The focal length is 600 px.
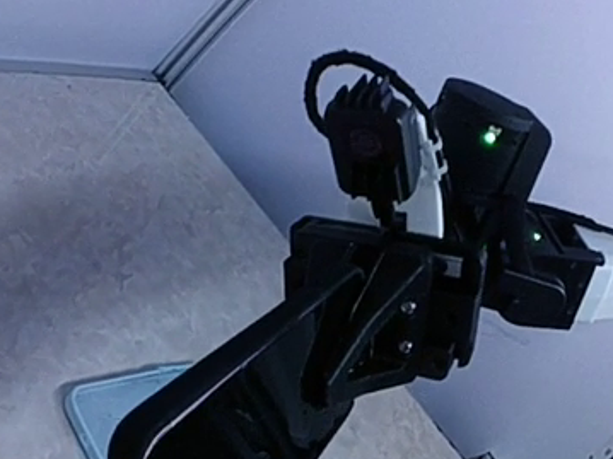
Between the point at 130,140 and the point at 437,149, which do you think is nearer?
the point at 437,149

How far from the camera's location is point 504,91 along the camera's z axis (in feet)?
2.39

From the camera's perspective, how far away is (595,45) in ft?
2.22

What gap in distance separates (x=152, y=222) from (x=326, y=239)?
1.102 ft

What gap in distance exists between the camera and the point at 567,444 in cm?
75.9

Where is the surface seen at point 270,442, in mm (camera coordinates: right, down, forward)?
(-12, 72, 195)

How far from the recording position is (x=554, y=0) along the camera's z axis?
2.254ft

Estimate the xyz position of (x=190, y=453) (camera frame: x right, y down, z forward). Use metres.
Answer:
(-0.032, 0.059, 0.152)

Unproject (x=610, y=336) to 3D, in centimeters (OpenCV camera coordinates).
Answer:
(40.2, 13.5, 71.9)

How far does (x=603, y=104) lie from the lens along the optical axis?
2.244 feet

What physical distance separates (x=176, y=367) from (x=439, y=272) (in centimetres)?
26.2

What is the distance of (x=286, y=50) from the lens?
82.9 cm

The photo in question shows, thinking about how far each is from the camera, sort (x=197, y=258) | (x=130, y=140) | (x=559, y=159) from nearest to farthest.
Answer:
(x=197, y=258) → (x=130, y=140) → (x=559, y=159)

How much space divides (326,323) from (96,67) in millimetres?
641

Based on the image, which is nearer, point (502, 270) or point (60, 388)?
point (502, 270)

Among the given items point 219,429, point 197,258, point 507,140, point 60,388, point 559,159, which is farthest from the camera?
point 559,159

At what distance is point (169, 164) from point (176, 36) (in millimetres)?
259

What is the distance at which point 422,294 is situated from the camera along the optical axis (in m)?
0.27

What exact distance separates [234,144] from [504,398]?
20.90 inches

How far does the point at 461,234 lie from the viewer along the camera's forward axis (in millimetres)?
331

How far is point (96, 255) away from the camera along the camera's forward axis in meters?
0.49

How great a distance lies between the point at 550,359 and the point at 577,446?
5.55 inches

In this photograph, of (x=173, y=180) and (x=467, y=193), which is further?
(x=173, y=180)
